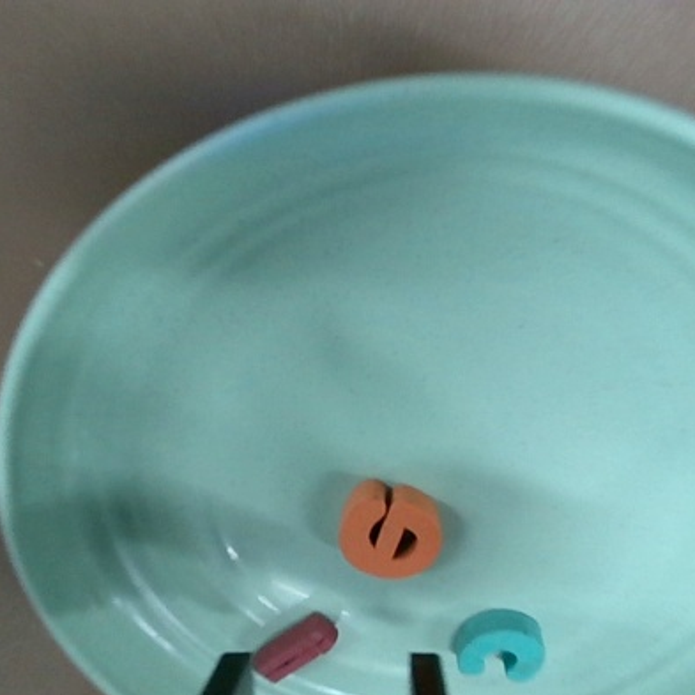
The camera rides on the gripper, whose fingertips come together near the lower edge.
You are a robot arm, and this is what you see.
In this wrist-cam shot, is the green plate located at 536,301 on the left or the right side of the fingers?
Right for the green plate located at 536,301.

